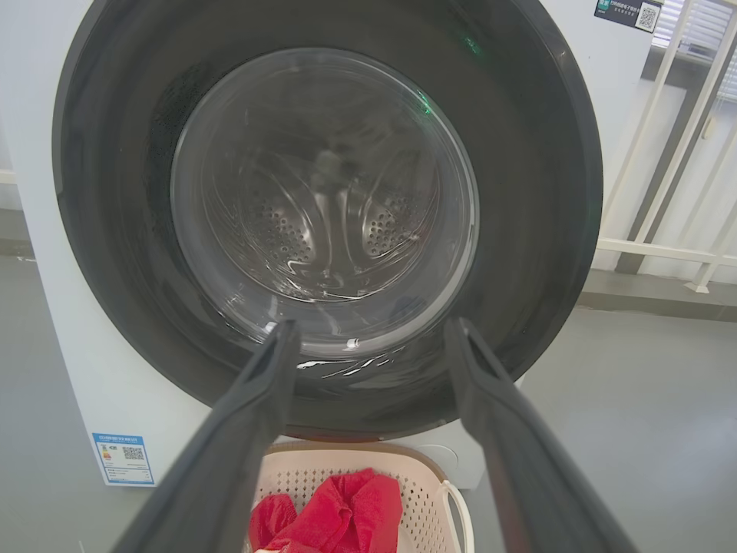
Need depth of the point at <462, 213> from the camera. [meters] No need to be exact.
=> around 0.38 m
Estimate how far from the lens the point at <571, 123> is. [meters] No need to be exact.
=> around 0.28 m
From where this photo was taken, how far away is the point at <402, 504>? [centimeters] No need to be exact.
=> around 54 cm
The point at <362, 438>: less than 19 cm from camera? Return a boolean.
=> false
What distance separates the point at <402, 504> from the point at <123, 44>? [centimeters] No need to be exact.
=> around 62 cm
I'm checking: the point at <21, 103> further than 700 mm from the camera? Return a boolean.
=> false
